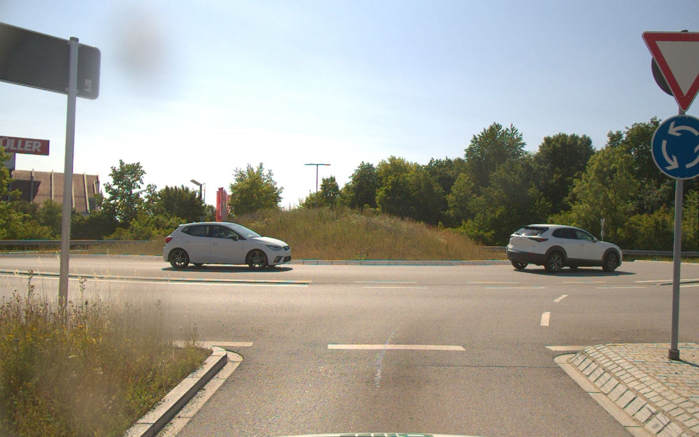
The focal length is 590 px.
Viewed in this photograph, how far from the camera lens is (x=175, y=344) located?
20.8 feet

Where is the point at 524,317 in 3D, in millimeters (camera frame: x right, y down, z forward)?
(2659, 1537, 9217)

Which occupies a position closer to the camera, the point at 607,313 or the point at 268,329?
the point at 268,329

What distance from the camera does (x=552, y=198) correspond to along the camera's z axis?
6784 cm

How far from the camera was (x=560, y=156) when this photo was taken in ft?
231

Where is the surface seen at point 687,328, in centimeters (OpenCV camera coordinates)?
(482, 158, 854)

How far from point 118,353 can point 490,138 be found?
74655mm

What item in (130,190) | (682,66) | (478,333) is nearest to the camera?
(682,66)

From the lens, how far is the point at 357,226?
99.4ft

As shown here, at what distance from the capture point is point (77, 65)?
5.68 metres

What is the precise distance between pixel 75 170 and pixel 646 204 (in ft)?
206

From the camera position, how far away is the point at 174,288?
12570mm

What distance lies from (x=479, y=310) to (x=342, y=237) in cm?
1867

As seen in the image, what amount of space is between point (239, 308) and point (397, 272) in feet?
27.7

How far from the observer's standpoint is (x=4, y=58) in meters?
5.36

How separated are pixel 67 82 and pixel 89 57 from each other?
1.49 ft

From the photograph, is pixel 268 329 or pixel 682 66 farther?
pixel 268 329

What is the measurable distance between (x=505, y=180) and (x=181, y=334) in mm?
53369

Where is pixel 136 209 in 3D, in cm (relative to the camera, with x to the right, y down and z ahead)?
(-2332, -53, 6274)

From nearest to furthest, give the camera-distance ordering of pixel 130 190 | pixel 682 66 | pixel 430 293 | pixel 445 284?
pixel 682 66
pixel 430 293
pixel 445 284
pixel 130 190

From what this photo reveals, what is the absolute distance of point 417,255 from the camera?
26.1 metres

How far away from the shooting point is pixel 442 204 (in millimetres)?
73023

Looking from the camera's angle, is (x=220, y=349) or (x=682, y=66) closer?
(x=682, y=66)
